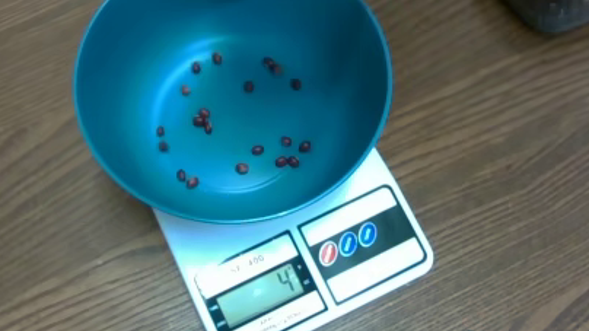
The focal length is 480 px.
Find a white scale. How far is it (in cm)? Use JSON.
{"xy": [282, 273], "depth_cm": 30.0}
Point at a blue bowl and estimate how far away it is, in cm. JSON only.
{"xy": [191, 10], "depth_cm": 30.4}
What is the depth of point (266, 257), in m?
0.301
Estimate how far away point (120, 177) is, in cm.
23.4
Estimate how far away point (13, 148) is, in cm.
35.1
